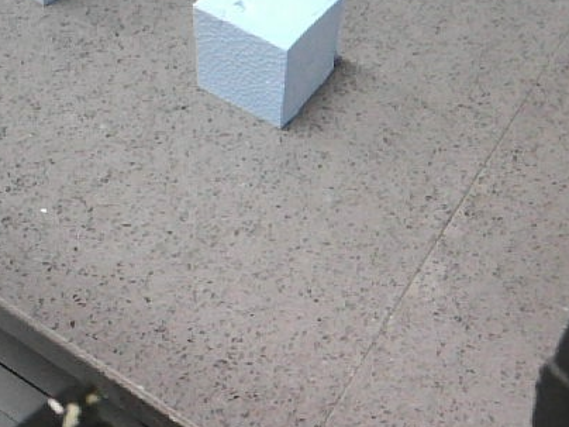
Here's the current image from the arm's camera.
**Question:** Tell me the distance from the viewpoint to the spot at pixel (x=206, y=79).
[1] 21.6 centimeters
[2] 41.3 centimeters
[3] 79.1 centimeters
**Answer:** 2

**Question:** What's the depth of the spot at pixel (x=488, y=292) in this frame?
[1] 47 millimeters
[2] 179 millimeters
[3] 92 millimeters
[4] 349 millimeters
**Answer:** 4

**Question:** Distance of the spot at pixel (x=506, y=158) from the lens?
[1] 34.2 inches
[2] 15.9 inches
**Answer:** 2

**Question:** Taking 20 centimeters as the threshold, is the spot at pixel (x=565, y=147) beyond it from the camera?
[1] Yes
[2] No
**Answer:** 1

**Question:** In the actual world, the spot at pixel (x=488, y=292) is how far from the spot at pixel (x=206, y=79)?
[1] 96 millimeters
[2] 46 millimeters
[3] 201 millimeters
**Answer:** 3

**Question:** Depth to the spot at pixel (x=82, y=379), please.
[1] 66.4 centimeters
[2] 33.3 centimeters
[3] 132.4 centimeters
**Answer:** 2

